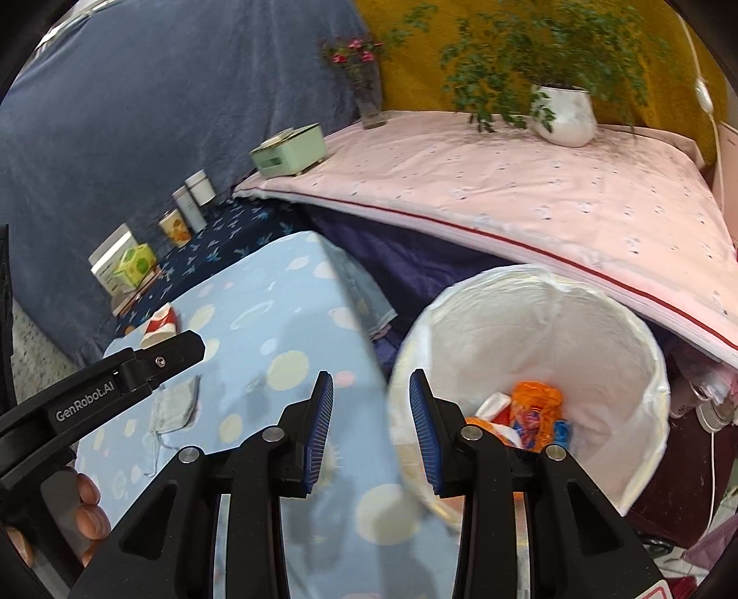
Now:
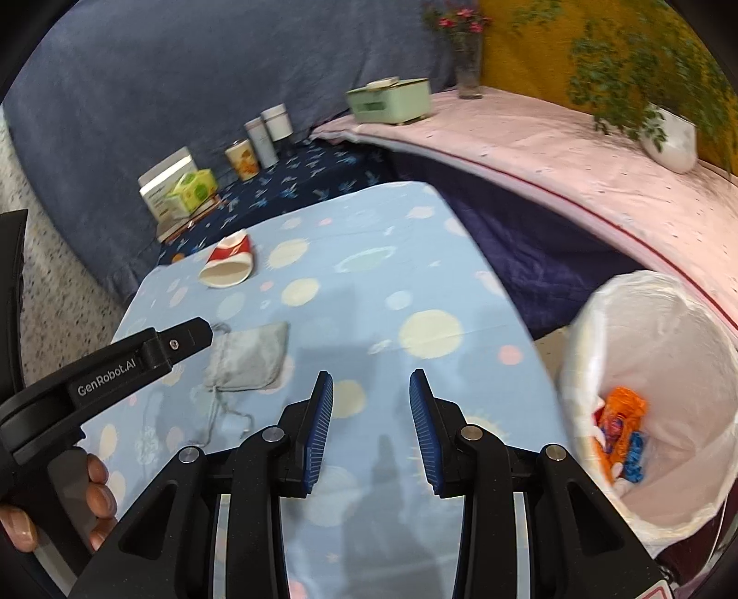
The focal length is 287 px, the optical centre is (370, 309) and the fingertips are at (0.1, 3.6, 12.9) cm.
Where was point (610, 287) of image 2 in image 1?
[445, 297]
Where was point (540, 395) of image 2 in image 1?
[371, 410]
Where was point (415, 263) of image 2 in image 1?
[285, 312]
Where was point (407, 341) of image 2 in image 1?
[271, 379]
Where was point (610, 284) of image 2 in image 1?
[443, 295]
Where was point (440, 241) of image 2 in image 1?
[307, 288]
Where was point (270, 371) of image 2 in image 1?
[186, 415]
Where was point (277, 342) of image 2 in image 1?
[190, 392]
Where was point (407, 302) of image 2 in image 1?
[274, 347]
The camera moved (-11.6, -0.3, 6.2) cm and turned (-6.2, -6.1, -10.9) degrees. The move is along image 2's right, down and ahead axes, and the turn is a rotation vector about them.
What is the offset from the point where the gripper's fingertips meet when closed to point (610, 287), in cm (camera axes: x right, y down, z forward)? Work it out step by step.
Match in image 1: (445, 297)
Lens distortion: too large to triangulate
Estimated depth ≈ 18.8 cm
Right of the camera ≈ 21.4 cm
Down from the camera ≈ -2.0 cm
Offset = (right, down, depth) − fingertips = (21.4, -2.0, 18.8) − (0.1, 3.6, 12.9) = (21.3, -5.6, 5.9) cm
Between the fingers? no
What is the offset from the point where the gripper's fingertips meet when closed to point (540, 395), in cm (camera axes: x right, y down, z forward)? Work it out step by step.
Match in image 1: (371, 410)
Lens distortion: too large to triangulate
Estimated depth ≈ 18.0 cm
Right of the camera ≈ 12.7 cm
Down from the camera ≈ 6.4 cm
Offset = (right, down, depth) − fingertips = (12.7, 6.4, 18.0) − (0.1, 3.6, 12.9) = (12.6, 2.8, 5.1) cm
Between the fingers? no
